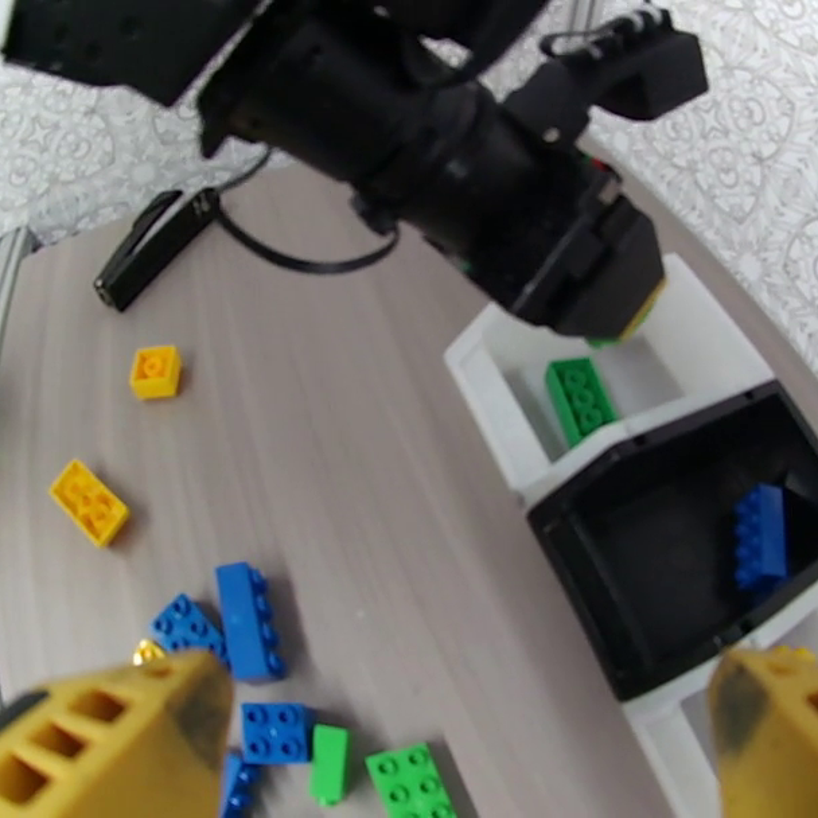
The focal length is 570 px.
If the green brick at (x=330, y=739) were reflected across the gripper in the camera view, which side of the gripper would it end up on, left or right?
right
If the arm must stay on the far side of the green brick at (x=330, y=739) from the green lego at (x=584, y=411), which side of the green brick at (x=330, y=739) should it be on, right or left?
left
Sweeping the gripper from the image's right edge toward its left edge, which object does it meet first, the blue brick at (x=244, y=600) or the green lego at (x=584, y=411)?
the green lego
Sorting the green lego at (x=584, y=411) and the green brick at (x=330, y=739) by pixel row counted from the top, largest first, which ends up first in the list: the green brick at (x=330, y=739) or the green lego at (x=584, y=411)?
the green brick
